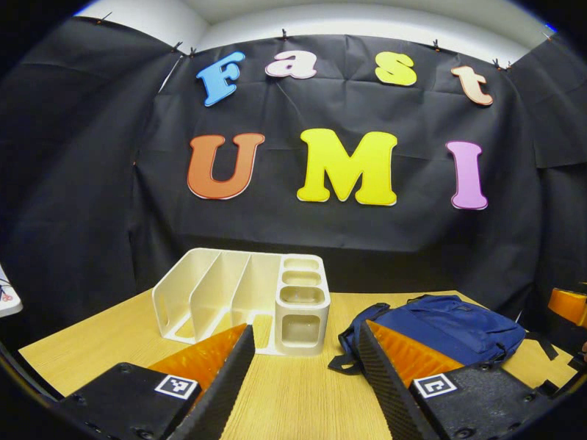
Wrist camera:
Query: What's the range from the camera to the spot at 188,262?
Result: Approx. 0.539 m.
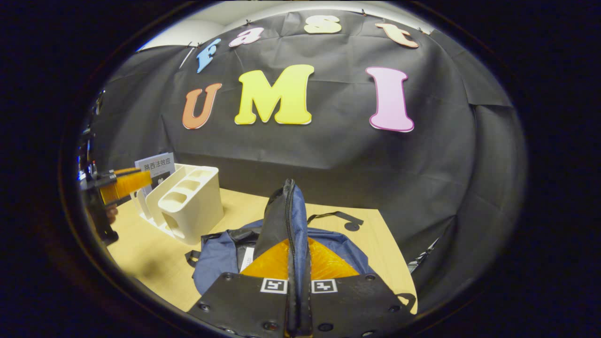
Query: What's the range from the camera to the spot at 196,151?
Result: Approx. 0.722 m.
